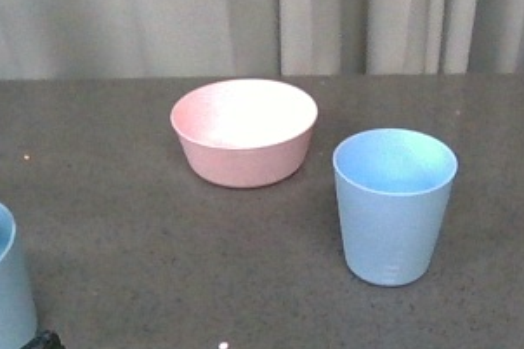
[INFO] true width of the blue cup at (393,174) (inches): 2.6
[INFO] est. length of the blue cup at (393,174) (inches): 4.1
